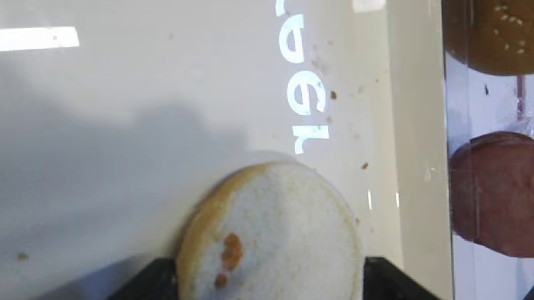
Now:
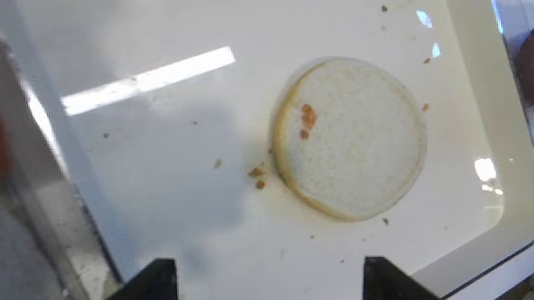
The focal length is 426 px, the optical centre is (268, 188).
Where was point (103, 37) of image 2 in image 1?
out of view
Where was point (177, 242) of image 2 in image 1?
out of view
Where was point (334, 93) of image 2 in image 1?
[270, 215]
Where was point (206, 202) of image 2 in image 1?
out of view
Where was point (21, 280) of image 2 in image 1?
out of view
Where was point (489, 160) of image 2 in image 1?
hidden
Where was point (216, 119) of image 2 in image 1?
[67, 246]
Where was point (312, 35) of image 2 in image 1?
[246, 115]
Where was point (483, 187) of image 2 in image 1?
out of view
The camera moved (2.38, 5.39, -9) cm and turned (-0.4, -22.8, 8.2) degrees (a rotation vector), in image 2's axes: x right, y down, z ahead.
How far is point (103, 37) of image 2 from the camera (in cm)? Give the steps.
Match in image 1: out of view, so can't triangulate
Estimated depth ≈ 19.6 cm
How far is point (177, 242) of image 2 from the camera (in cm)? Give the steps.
Match in image 1: out of view, so can't triangulate
Estimated depth ≈ 21.3 cm
